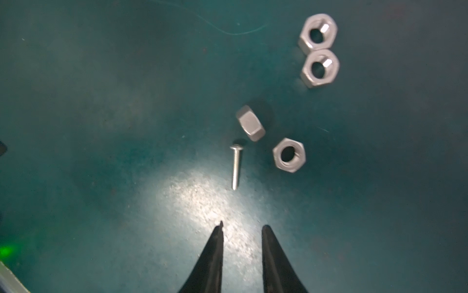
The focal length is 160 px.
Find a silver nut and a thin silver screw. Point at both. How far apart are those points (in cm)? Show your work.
Silver nut: pixel (291, 166), depth ≈ 13.1 cm
Thin silver screw: pixel (238, 148), depth ≈ 14.1 cm
Difference in the image plane ≈ 4.5 cm
Depth difference = 14.1 − 13.1 = 1.0 cm
Total distance = √(difference in the image plane² + depth difference²) = √(4.5² + 1.0²) = 4.6 cm
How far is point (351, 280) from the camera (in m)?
0.14
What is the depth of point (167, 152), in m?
0.15
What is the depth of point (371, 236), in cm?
14.1
